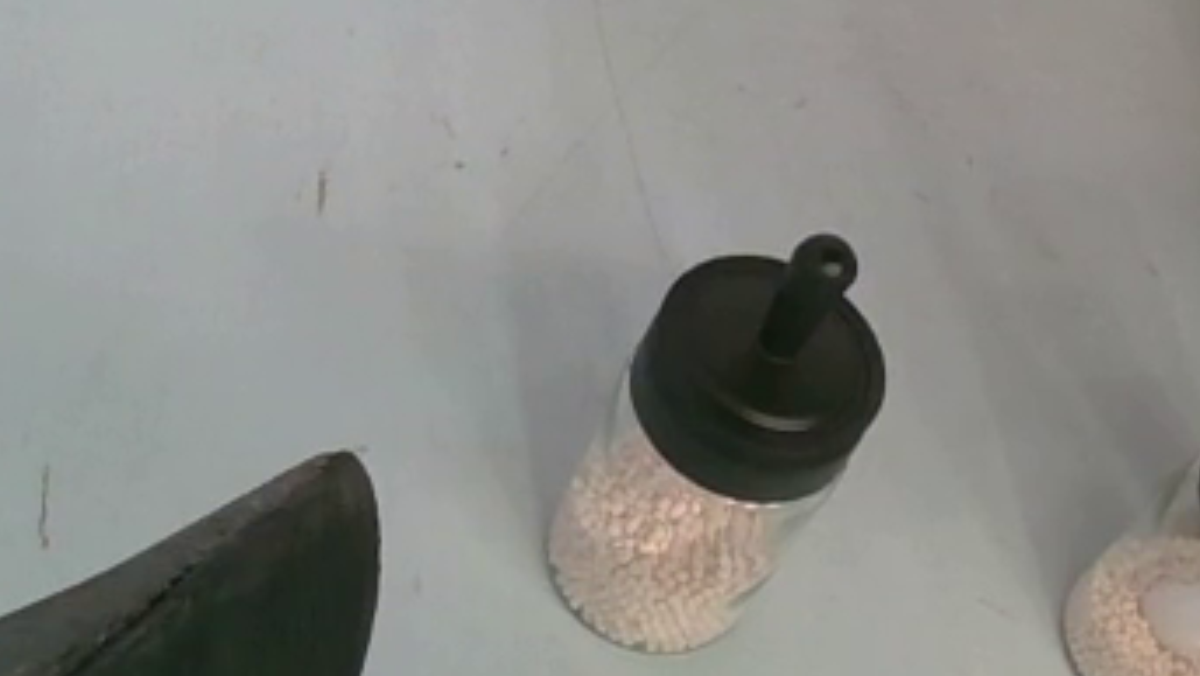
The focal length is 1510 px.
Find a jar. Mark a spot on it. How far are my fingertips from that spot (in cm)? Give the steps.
Where the fingertips would meet: at (813, 487), depth ≈ 14.9 cm
Jar: at (725, 443), depth ≈ 36.3 cm
Forward = object depth − fingertip depth = 36.3 − 14.9 = 21.4 cm
Right of the fingertips ≈ -2.3 cm
Down from the fingertips ≈ 1.5 cm
Distance = √(forward² + right² + down²) = √(21.4² + (-2.3)² + 1.5²) = 21.6 cm
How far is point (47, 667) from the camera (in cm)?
9.1
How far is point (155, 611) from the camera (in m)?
0.101
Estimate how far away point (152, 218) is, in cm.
46.1
